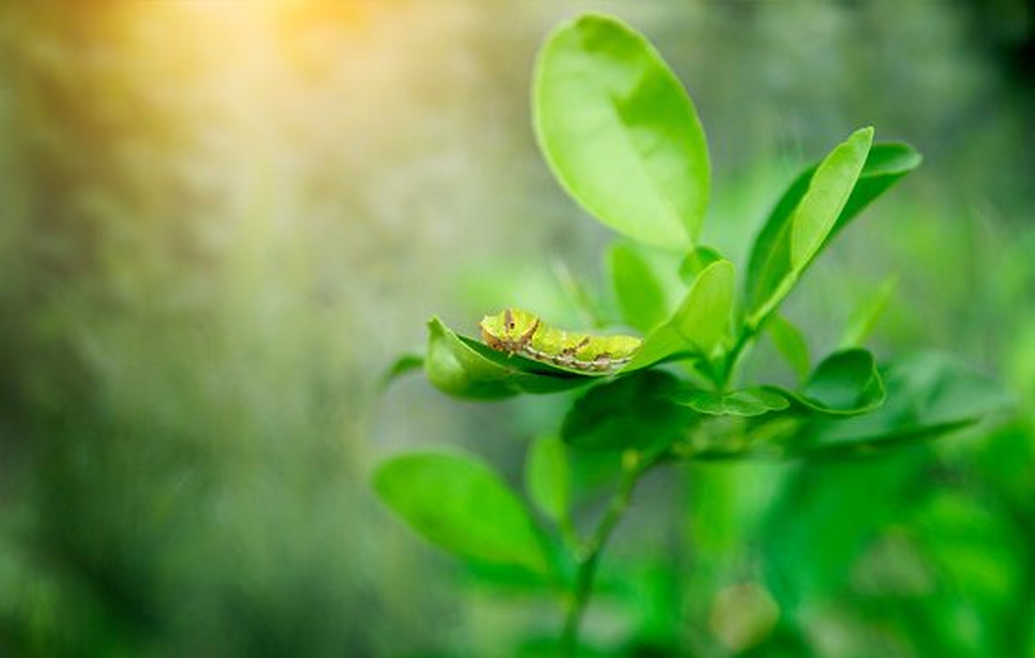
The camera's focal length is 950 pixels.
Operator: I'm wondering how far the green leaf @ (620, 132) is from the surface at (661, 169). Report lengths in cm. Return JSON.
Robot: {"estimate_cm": 1.2}
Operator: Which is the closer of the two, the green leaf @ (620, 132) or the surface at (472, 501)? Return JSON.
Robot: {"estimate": "green leaf @ (620, 132)"}
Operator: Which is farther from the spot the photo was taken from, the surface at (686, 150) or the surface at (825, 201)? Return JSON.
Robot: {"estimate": "surface at (686, 150)"}
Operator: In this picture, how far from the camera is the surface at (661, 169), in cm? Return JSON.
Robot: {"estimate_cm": 21.2}
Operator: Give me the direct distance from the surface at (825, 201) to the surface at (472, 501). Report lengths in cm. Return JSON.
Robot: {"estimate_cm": 13.3}
